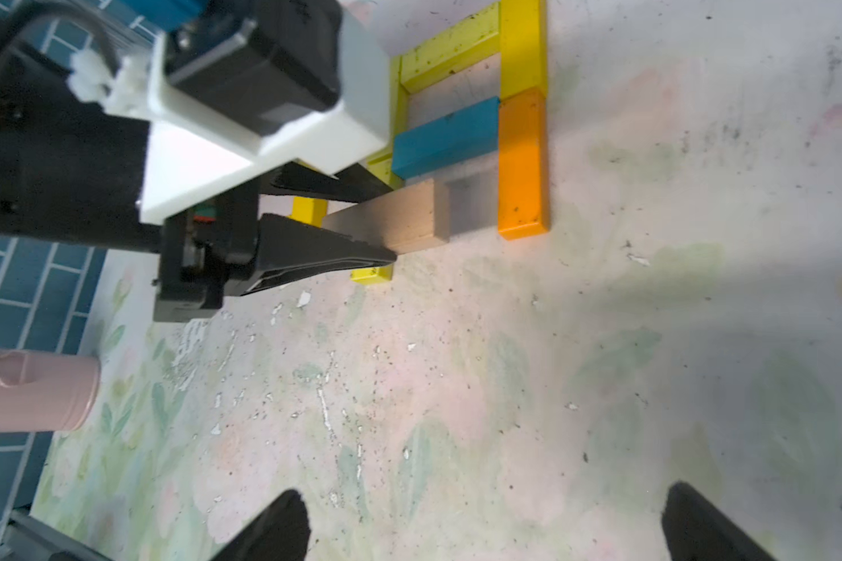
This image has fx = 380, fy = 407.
### The teal block at (454, 139) less wide than 0.76 inches?
No

### Would a 0.6 inches slot accommodate the yellow block at (465, 44) widthwise?
No

### What width must the gripper clear to close on the orange plank at (522, 115)?
Approx. 1.2 inches

### What's the span of the orange plank at (522, 115) along its longest direction?
Approx. 3.6 inches

### how far the orange plank at (522, 115) from the yellow block at (465, 44)
Approx. 3.5 inches

### How far from the camera would you say the teal block at (454, 139) is?
Approx. 10.6 inches

